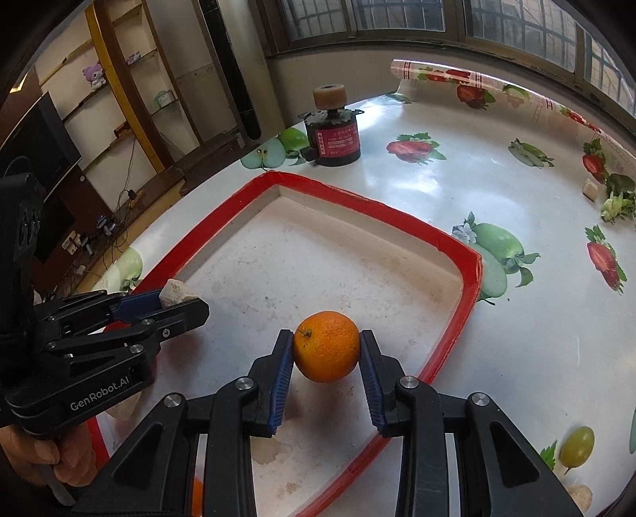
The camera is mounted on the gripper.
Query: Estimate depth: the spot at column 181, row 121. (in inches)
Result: 54.2
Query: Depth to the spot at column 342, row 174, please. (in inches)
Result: 9.8
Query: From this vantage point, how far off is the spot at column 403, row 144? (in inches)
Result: 10.6
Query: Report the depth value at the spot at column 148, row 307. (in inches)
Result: 5.6
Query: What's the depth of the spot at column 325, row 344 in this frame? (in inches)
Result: 4.1
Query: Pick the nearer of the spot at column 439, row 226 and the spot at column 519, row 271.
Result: spot at column 519, row 271
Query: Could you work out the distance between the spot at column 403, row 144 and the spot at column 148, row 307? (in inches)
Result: 12.7
